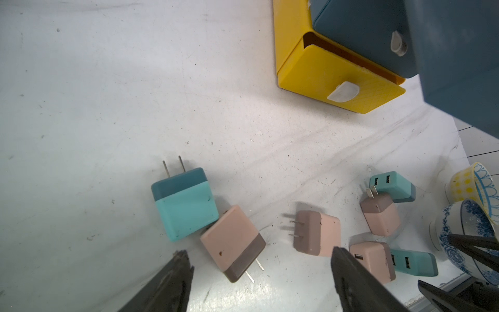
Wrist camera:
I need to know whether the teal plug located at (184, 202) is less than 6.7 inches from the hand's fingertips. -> yes
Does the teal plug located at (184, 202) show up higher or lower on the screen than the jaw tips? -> higher
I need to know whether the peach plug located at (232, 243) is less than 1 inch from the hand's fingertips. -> no
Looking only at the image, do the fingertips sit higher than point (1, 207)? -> no
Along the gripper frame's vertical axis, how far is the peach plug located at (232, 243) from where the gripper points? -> down 1.5 inches
